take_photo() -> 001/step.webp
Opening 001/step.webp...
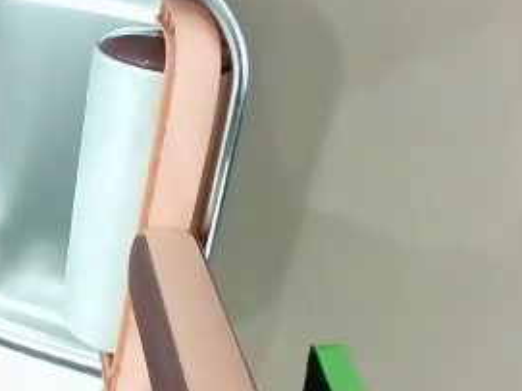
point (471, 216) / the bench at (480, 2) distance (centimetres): 7.6
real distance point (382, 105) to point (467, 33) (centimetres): 3.8
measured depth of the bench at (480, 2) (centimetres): 21.9
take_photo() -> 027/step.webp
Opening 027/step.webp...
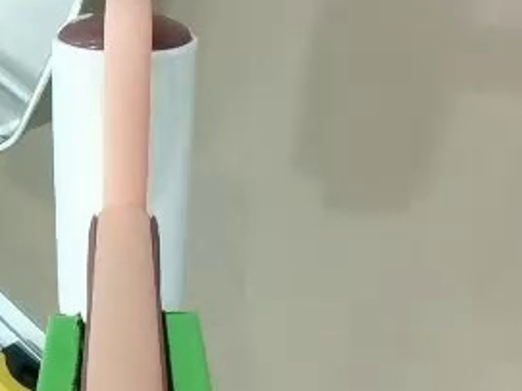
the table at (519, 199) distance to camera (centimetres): 30.4
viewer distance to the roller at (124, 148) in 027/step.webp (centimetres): 16.9
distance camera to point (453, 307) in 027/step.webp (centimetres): 32.9
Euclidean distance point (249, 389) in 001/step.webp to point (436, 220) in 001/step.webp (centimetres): 13.4
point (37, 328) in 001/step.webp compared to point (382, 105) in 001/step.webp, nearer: point (382, 105) in 001/step.webp
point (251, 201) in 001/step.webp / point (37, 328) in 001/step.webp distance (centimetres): 11.1
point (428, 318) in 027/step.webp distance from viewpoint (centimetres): 33.5
